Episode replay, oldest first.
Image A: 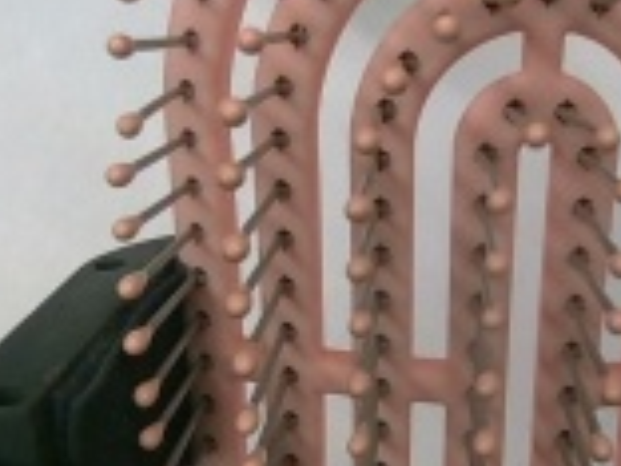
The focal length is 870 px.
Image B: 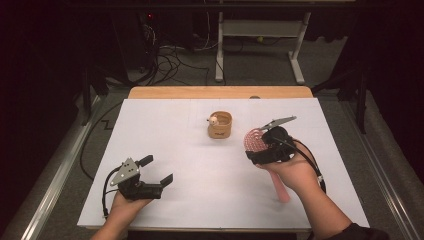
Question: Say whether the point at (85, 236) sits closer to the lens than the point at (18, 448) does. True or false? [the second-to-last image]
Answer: false

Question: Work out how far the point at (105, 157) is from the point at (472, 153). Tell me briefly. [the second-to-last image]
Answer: About 7.0 inches, straight-line.

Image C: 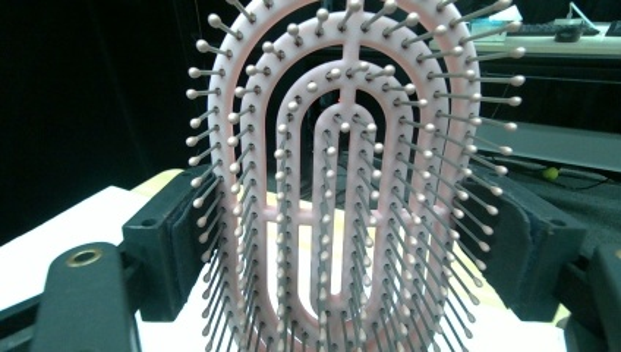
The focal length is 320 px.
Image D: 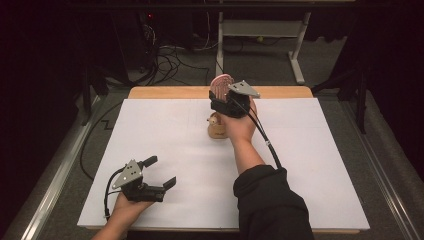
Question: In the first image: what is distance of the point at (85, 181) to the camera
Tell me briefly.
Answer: Maybe 9.4 inches.

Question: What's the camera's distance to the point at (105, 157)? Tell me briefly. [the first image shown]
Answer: Close to 9.5 inches.

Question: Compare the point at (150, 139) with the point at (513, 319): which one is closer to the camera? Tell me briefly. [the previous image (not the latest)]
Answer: Going with the point at (513, 319).

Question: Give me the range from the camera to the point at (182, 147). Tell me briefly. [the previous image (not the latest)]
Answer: 56.9 inches, roughly.

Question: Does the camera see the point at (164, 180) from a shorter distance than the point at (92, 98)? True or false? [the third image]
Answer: true

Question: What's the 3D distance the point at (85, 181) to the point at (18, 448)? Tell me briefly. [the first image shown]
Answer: Straight line: 7.0 inches.

